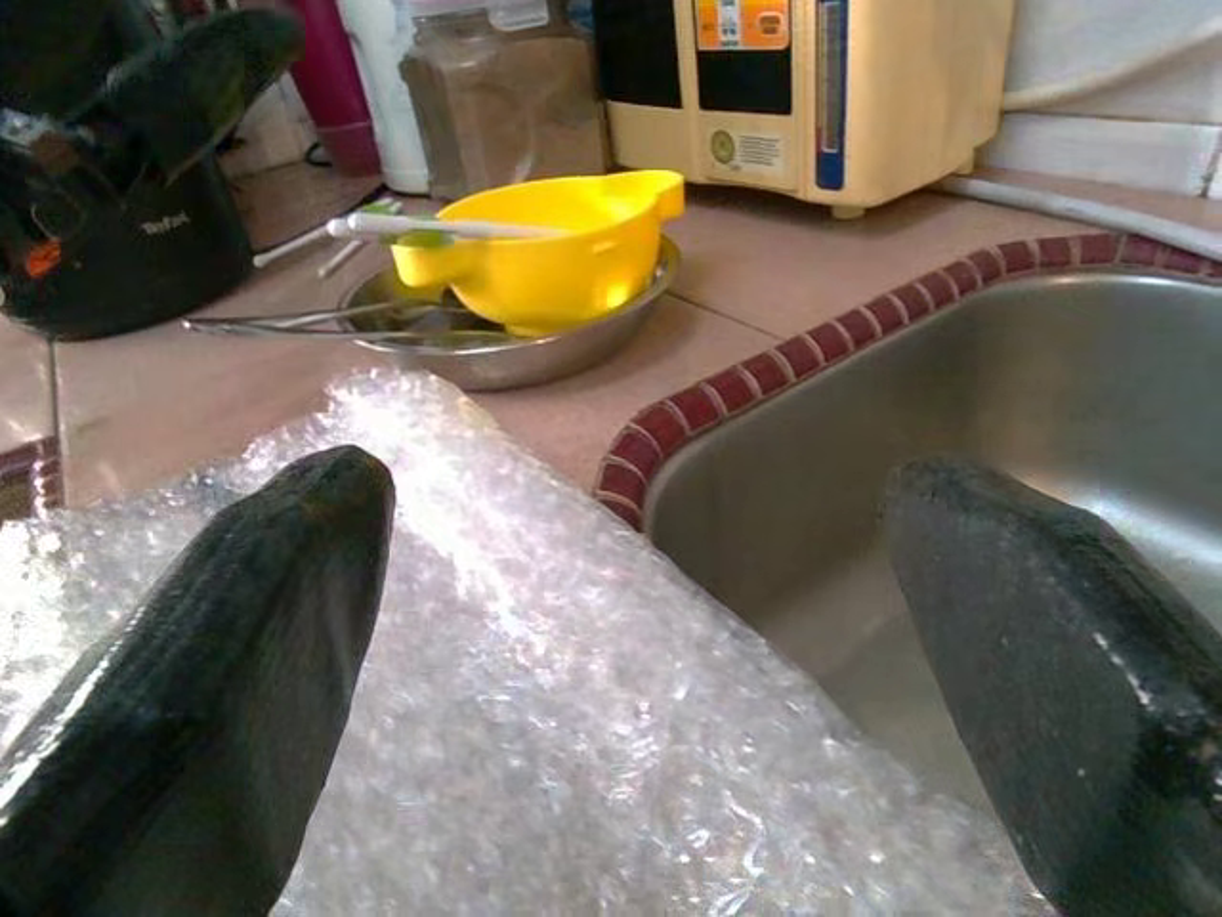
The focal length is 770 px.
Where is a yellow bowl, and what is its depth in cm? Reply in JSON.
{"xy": [527, 285], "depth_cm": 32.7}
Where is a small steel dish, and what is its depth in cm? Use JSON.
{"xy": [524, 362], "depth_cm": 31.5}
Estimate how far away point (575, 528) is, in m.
0.19
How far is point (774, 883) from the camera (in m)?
0.12
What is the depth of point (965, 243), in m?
0.40
